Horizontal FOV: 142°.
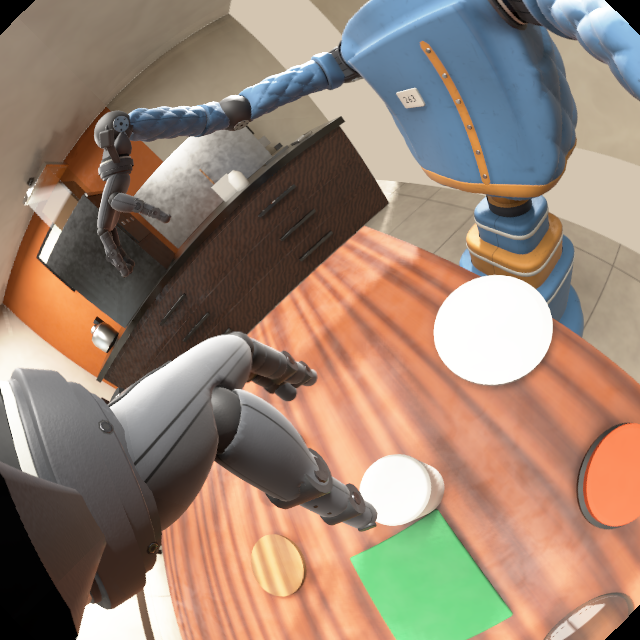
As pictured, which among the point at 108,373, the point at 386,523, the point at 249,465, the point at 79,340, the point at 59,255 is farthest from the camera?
the point at 79,340

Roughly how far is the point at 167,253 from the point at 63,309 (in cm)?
175.8

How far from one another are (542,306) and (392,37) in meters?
0.48

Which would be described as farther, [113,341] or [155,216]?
[113,341]

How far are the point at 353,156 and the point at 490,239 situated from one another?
1687 millimetres

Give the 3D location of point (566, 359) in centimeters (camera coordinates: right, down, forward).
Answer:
(30.5, 4.9, 21.3)

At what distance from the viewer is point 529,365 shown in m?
0.24

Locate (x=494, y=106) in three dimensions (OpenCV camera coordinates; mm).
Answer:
(267, -327, 232)

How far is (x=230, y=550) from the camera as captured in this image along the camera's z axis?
31.6 centimetres

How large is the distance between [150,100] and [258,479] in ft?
10.08

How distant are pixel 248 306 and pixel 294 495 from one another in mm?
2157

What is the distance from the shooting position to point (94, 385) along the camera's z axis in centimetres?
246.7

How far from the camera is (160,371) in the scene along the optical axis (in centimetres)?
7.5

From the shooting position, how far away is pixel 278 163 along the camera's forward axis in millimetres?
1633

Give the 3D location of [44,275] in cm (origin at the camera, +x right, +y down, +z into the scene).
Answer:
(-321.2, -51.9, 173.3)

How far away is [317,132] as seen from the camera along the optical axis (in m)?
1.60

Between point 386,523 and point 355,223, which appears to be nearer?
point 386,523

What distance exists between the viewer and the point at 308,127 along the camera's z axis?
87.77 inches

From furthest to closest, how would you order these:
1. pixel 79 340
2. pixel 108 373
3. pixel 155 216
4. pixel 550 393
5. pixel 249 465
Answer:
pixel 79 340
pixel 108 373
pixel 155 216
pixel 550 393
pixel 249 465

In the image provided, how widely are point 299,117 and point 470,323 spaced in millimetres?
2844

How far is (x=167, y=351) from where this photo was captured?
203.7 centimetres

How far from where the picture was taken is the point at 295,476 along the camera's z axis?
0.276ft

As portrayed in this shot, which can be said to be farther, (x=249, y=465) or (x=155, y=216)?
(x=155, y=216)
